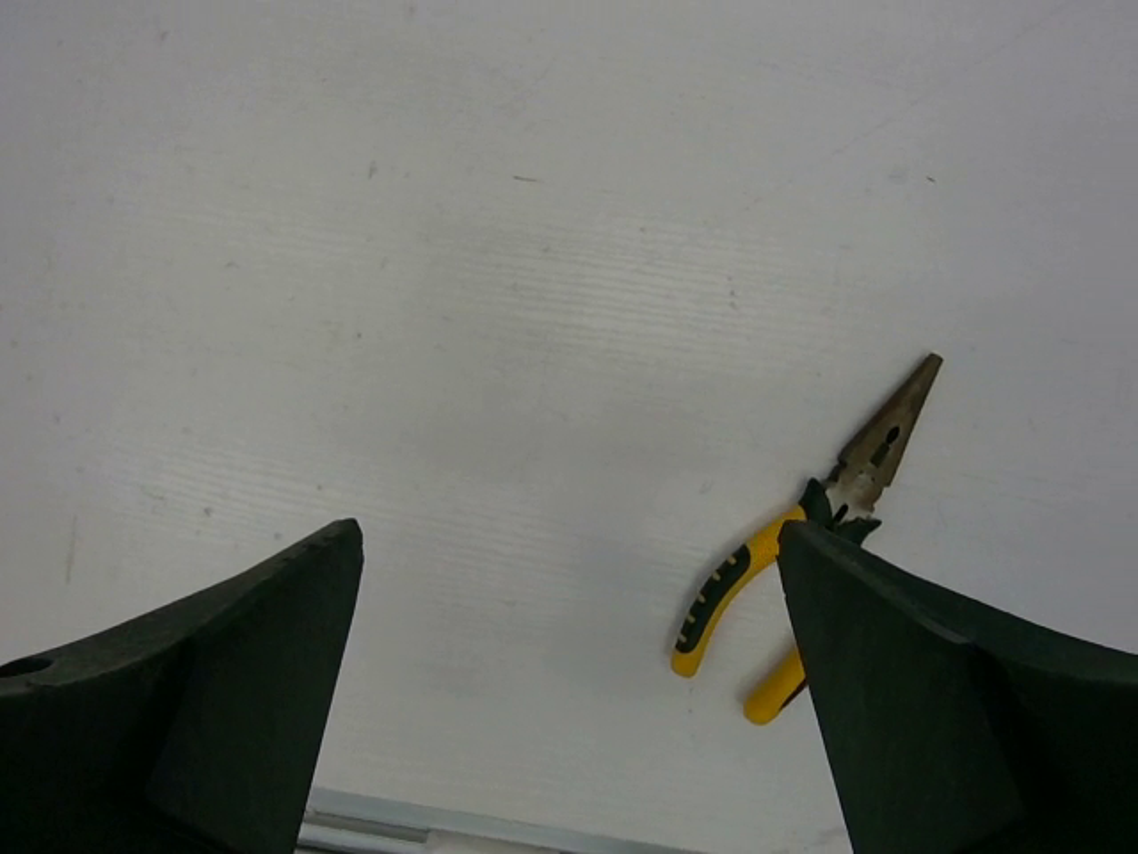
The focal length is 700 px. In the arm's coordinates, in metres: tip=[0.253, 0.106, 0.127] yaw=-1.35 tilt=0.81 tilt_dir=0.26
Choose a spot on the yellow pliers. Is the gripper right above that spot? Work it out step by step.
Yellow pliers: pixel (840, 502)
Where the gripper would land: (585, 475)
Gap right in the picture ≈ 0.102 m
Gap up in the picture ≈ -0.011 m
Picture right, in the arm's axes = (cos(yaw), sin(yaw)) = (cos(-1.35), sin(-1.35)) = (0.219, -0.976)
Picture up, in the arm's axes = (-sin(yaw), cos(yaw)) = (0.976, 0.219)
Move = gap right * picture right + gap up * picture up = 0.102 * (0.219, -0.976) + (-0.011) * (0.976, 0.219) = (0.012, -0.102) m
Target = tip + move = (0.253, 0.106) + (0.012, -0.102) = (0.265, 0.004) m
Length of the move = sqrt(0.012^2 + (-0.102)^2) = 0.103 m
Lined up (within 0.02 m)? 0.103 >= 0.02, so no
